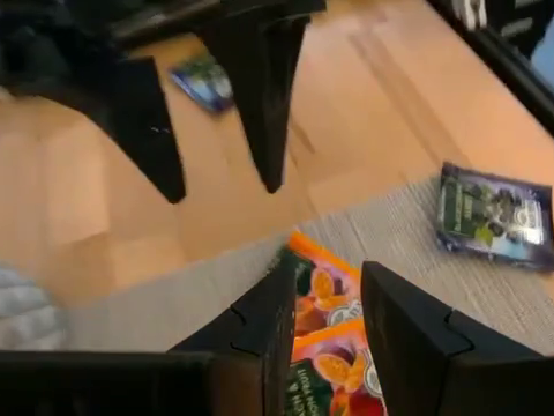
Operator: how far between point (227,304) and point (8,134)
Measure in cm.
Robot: ~26.4cm
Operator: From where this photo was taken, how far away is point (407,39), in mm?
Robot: ~347mm
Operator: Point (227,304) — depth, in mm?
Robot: ~237mm
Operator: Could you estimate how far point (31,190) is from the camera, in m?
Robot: ~0.306m
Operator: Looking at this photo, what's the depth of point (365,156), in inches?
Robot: ~11.1in
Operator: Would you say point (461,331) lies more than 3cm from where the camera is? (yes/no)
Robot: yes
